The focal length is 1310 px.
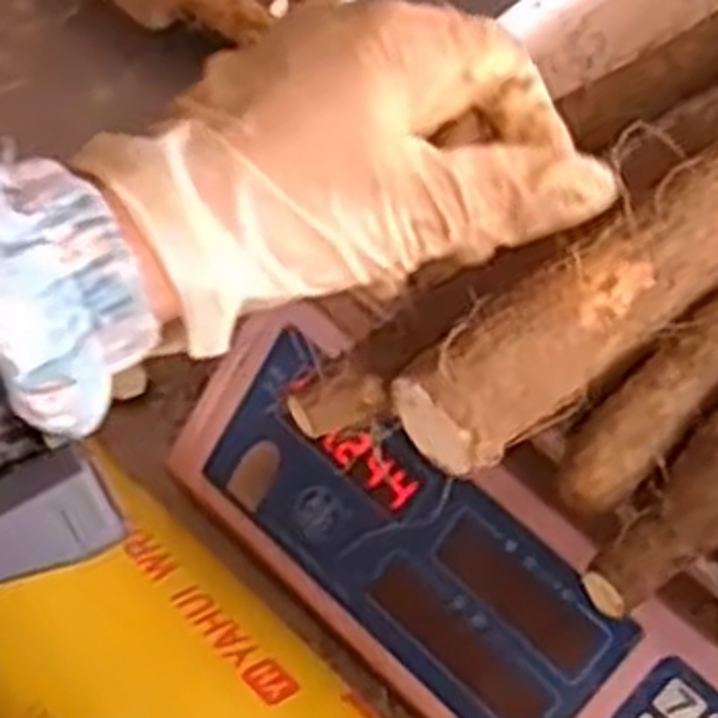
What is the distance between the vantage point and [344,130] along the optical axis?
33.6 cm

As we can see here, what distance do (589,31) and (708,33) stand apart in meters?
0.051

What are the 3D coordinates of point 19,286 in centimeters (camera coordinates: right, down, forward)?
(-7.7, -1.6, 30.0)

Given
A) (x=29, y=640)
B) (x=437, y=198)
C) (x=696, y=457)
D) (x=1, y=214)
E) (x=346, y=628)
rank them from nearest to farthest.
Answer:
(x=1, y=214) < (x=437, y=198) < (x=696, y=457) < (x=29, y=640) < (x=346, y=628)

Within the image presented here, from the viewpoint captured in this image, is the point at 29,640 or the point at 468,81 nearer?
the point at 468,81

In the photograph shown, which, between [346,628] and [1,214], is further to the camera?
[346,628]

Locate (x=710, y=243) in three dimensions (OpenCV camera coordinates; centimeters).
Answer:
(10.9, -3.5, 41.8)

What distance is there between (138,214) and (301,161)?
42mm

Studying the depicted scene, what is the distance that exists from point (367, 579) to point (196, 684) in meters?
0.094

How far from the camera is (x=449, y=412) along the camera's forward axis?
1.244ft

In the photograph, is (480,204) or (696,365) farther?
(696,365)

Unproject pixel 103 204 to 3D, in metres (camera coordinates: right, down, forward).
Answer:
(-0.061, -0.036, 0.318)

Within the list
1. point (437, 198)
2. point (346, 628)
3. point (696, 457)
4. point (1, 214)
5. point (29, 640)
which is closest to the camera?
point (1, 214)

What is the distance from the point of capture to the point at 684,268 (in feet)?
1.356

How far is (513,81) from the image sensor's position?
15.12 inches

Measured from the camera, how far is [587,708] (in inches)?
18.02

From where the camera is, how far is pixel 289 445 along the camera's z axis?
0.521 m

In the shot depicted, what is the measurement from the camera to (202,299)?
324mm

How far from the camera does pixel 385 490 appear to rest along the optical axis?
49.8 cm

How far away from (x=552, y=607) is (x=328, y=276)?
7.00 inches

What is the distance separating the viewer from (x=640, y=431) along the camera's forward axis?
15.91 inches

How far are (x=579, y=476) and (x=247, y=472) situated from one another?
17.4 cm

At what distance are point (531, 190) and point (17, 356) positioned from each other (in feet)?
0.478
